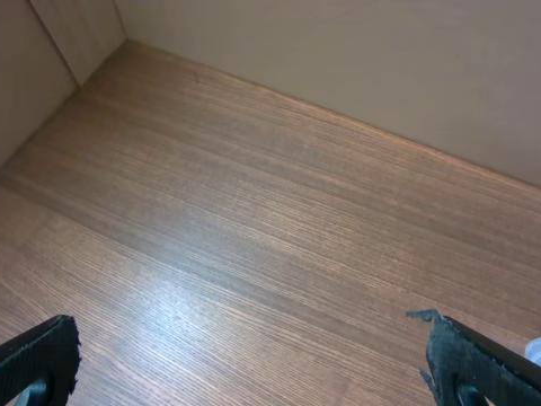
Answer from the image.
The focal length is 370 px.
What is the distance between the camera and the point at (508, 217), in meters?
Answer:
approximately 0.41 m
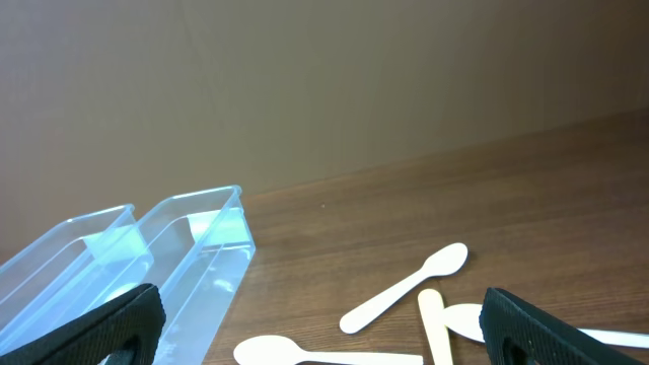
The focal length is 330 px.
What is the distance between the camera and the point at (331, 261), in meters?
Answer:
approximately 0.41 m
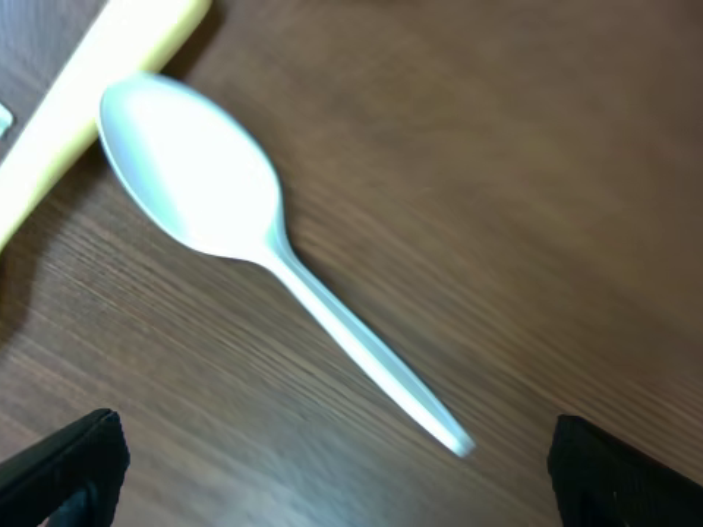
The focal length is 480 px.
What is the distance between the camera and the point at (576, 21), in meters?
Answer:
approximately 0.16 m
